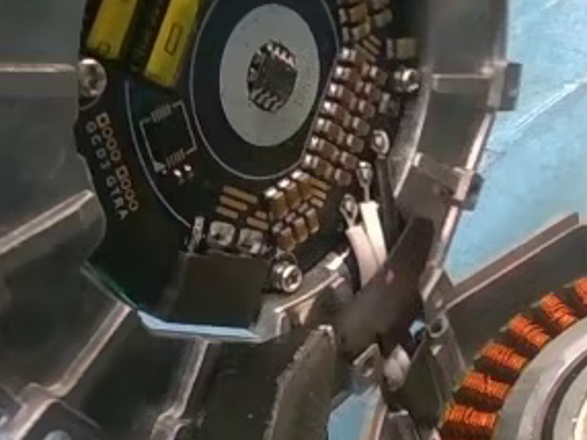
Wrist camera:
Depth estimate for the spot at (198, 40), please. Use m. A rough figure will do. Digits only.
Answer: 0.09
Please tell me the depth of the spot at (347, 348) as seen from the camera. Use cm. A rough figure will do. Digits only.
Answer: 11
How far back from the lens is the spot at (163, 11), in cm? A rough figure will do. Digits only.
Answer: 9
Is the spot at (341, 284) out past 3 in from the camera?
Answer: Yes.
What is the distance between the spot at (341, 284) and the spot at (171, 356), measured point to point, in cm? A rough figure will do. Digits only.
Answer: 3
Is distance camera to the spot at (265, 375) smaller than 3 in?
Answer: No.
